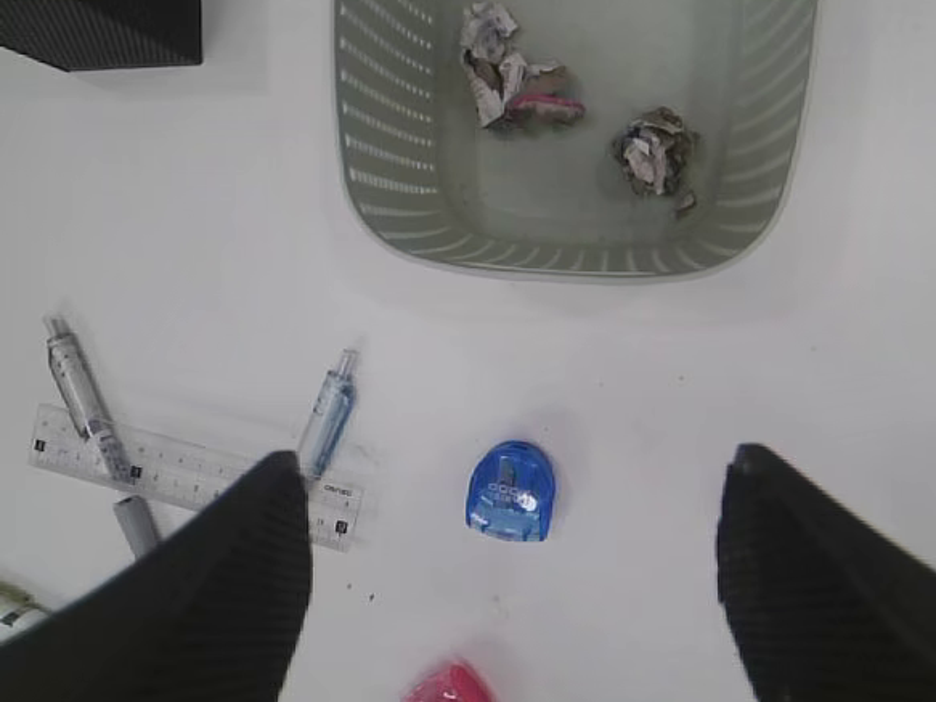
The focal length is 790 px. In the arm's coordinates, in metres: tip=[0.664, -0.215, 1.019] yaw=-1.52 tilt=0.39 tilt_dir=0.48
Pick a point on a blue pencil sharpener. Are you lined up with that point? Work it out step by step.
Blue pencil sharpener: pixel (511, 492)
Where the gripper would land: (586, 325)
Error right in the image ~ -0.030 m
Error up in the image ~ -0.069 m
Image right, in the arm's axes = (cos(yaw), sin(yaw)) = (cos(-1.52), sin(-1.52)) = (0.051, -0.999)
Image up, in the arm's axes = (-sin(yaw), cos(yaw)) = (0.999, 0.051)
Move = error right * image right + error up * image up = -0.030 * (0.051, -0.999) + (-0.069) * (0.999, 0.051) = (-0.070, 0.026) m
New position = tip + move = (0.664, -0.215) + (-0.070, 0.026) = (0.594, -0.189) m
Distance to move = sqrt((-0.070)**2 + 0.026**2) = 0.075 m
Lined up (within 0.02 m)? 0.075 >= 0.02, so no
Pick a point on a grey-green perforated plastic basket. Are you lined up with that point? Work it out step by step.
Grey-green perforated plastic basket: pixel (694, 31)
Where the gripper would land: (586, 325)
Error right in the image ~ 0.044 m
Error up in the image ~ 0.125 m
Image right, in the arm's axes = (cos(yaw), sin(yaw)) = (cos(-1.52), sin(-1.52)) = (0.051, -0.999)
Image up, in the arm's axes = (-sin(yaw), cos(yaw)) = (0.999, 0.051)
Move = error right * image right + error up * image up = 0.044 * (0.051, -0.999) + 0.125 * (0.999, 0.051) = (0.127, -0.038) m
New position = tip + move = (0.664, -0.215) + (0.127, -0.038) = (0.791, -0.253) m
Distance to move = sqrt(0.127**2 + (-0.038)**2) = 0.133 m
Lined up (within 0.02 m)? 0.133 >= 0.02, so no
